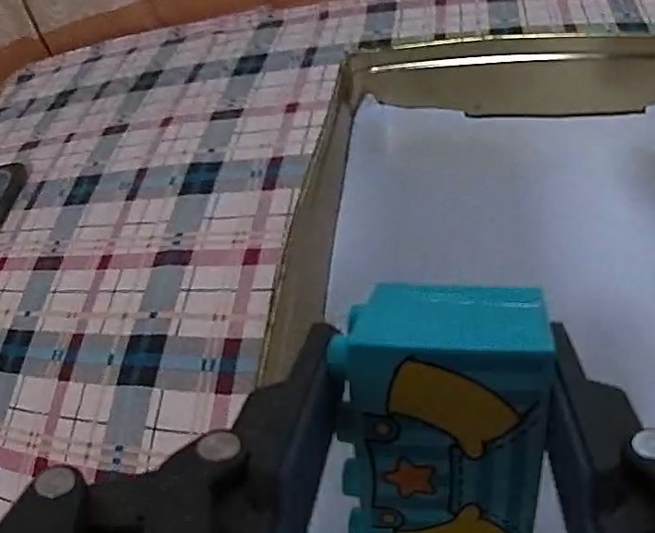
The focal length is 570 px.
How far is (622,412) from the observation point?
0.083 m

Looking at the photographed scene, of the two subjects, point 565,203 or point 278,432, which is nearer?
point 278,432

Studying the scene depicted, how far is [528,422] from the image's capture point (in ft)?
0.318

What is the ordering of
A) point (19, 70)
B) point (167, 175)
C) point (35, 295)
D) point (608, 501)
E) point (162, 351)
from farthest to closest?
1. point (19, 70)
2. point (167, 175)
3. point (35, 295)
4. point (162, 351)
5. point (608, 501)

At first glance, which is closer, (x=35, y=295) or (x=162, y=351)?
(x=162, y=351)

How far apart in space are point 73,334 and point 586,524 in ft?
0.781

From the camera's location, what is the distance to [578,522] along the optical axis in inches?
2.90

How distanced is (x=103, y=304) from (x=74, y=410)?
0.055m

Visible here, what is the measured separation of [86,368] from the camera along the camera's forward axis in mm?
235

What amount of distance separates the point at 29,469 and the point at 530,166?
25.8 centimetres

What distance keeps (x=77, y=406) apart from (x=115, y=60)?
304 mm

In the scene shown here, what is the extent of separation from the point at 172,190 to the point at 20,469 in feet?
0.535

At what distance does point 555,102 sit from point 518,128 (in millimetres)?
24

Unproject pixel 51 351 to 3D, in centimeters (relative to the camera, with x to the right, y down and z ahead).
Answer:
(-13.3, 4.3, 24.6)

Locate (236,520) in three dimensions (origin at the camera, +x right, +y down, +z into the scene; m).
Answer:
(-0.014, 0.037, 0.076)

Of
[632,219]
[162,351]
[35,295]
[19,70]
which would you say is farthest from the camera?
[19,70]

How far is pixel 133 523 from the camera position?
76 mm

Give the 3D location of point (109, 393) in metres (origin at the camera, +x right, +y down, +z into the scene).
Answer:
(-0.094, 0.055, 0.224)

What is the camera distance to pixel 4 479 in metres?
0.208

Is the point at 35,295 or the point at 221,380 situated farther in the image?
the point at 35,295

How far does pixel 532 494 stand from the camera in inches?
4.07

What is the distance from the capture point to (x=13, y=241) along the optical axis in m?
0.305

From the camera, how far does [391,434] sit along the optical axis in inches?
4.16
